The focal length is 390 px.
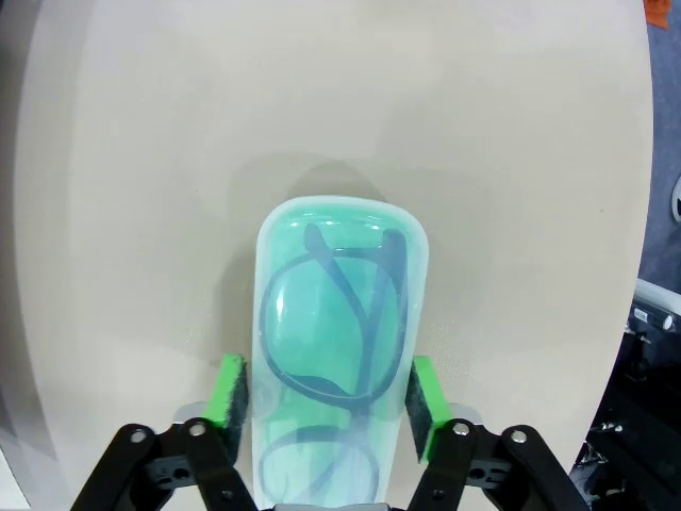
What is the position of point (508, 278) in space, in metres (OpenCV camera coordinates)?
(0.074, 0.007, 0.161)

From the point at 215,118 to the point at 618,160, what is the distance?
18.5 cm

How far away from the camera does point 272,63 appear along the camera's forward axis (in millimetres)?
132

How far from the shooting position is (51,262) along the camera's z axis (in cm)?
14.4

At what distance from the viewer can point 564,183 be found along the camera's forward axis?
0.152 m

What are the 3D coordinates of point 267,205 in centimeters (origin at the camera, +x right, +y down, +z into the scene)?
(-2.8, -2.2, 14.6)

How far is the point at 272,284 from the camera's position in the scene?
123 millimetres

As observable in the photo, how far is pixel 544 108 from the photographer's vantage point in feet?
0.469

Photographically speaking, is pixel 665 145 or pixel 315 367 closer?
pixel 315 367

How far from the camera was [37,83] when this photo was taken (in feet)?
0.403

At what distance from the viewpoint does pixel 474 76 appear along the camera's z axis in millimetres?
138

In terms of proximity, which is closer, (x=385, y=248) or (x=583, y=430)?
(x=385, y=248)

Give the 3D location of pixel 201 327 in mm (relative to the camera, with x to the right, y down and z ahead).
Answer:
(-60, 28, 157)

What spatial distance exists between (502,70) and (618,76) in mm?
71

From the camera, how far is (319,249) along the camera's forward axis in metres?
0.121

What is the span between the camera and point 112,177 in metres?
0.138

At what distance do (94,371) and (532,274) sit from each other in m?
0.215

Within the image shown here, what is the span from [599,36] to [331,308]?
179 mm

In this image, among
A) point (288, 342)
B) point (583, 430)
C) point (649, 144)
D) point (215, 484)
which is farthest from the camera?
point (583, 430)

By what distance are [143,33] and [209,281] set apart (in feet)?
0.357

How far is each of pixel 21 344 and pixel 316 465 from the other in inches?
6.57

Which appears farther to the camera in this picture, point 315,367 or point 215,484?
point 315,367

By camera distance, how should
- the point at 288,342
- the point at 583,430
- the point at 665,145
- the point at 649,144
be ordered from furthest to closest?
the point at 665,145 → the point at 583,430 → the point at 649,144 → the point at 288,342
